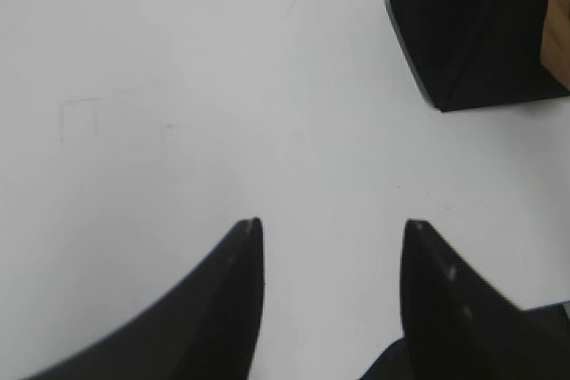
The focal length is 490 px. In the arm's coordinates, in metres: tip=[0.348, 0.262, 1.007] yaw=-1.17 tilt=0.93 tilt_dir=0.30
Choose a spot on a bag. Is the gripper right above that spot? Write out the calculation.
Bag: at (504, 6)
Spot straight below the gripper: (280, 369)
Error right in the picture ≈ 0.137 m
Error up in the picture ≈ 0.220 m
Picture right, in the arm's axes = (cos(yaw), sin(yaw)) = (cos(-1.17), sin(-1.17)) = (0.390, -0.921)
Picture up, in the arm's axes = (-sin(yaw), cos(yaw)) = (0.921, 0.390)
Move = error right * picture right + error up * picture up = 0.137 * (0.390, -0.921) + 0.220 * (0.921, 0.390) = (0.256, -0.040) m
Target = tip + move = (0.348, 0.262) + (0.256, -0.040) = (0.604, 0.222) m
Length of the move = sqrt(0.256^2 + (-0.040)^2) = 0.259 m
Lined up (within 0.02 m)? 0.259 >= 0.02, so no
